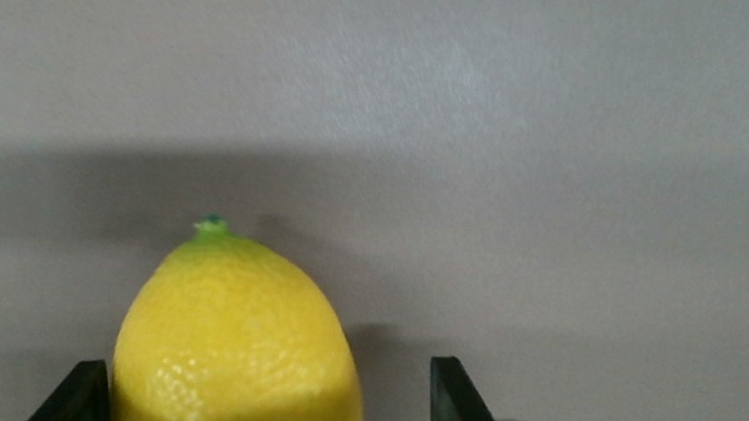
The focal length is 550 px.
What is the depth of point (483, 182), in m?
0.170
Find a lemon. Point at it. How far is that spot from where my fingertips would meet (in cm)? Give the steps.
Where the fingertips would meet: pixel (270, 367), depth ≈ 16.4 cm
Lemon: pixel (239, 410), depth ≈ 12.3 cm
Forward = object depth - fingertip depth = 12.3 - 16.4 = -4.1 cm
Right of the fingertips ≈ -0.4 cm
Down from the fingertips ≈ -0.5 cm
Straight-line distance = √(forward² + right² + down²) = √((-4.1)² + (-0.4)² + (-0.5)²) = 4.1 cm
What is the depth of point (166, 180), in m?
0.169
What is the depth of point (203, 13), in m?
0.165
